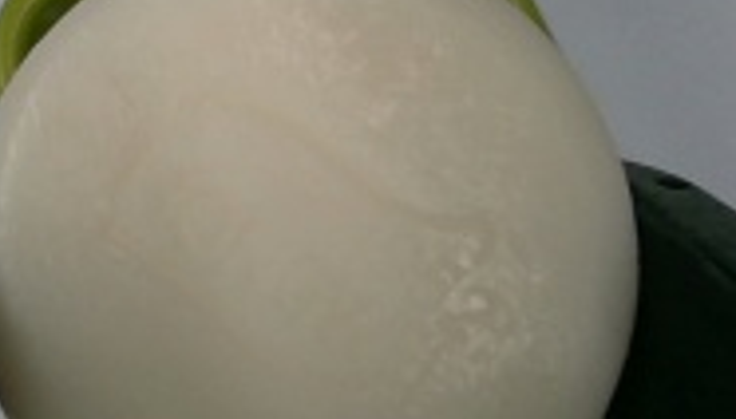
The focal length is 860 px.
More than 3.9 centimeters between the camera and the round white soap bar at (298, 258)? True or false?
True

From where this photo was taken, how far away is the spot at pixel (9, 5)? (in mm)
Roughly 139 millimeters.

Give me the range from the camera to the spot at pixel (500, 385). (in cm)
Roughly 7.7 centimeters from the viewpoint.

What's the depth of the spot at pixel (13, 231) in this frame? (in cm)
I'd say 7.1 centimeters.

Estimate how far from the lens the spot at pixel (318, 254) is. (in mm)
It's roughly 73 millimeters from the lens.

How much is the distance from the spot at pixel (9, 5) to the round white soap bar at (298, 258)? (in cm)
Just about 9.5 centimeters.

